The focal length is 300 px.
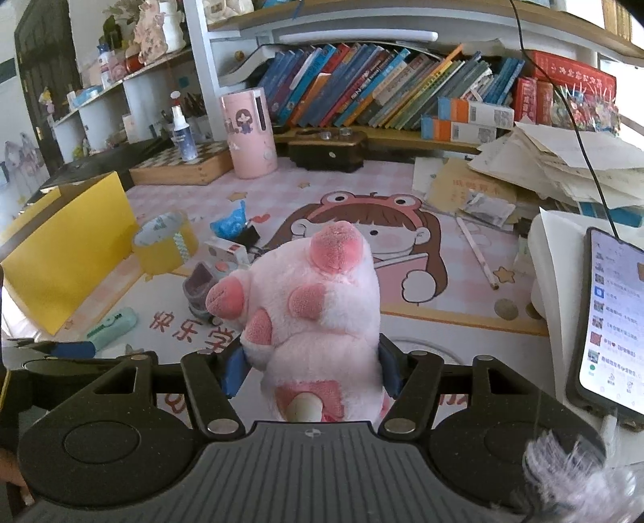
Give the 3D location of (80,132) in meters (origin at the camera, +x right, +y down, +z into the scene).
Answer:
(-1.207, -0.708, 1.115)

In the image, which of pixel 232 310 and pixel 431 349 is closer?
pixel 232 310

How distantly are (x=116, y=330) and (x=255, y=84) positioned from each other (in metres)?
0.628

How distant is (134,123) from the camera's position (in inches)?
32.50

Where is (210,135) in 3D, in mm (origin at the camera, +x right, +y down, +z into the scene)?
(-287, -376, 770)

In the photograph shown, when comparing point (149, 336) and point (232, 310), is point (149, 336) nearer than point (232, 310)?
No

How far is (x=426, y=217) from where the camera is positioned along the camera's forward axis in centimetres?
35.5

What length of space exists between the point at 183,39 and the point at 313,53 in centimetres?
32.6

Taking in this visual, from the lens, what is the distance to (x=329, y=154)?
482 mm

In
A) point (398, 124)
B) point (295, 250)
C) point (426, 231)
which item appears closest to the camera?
point (295, 250)

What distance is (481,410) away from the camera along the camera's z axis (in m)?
0.056

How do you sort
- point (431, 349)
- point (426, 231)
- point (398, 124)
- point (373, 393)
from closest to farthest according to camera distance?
point (373, 393) < point (431, 349) < point (426, 231) < point (398, 124)

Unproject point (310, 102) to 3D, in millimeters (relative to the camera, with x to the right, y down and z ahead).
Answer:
(-1, -357, 584)

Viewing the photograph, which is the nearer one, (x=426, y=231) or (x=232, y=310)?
(x=232, y=310)

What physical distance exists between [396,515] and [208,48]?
0.726 metres

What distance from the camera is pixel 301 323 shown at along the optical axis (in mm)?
110

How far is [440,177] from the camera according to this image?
1.346ft

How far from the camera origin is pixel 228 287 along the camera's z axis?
130 millimetres

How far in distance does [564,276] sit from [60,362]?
1.108ft

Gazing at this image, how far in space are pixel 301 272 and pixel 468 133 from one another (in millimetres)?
500

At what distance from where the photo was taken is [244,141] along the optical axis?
478mm

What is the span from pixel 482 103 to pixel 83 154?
154.5cm

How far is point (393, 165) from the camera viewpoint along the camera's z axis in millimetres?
492
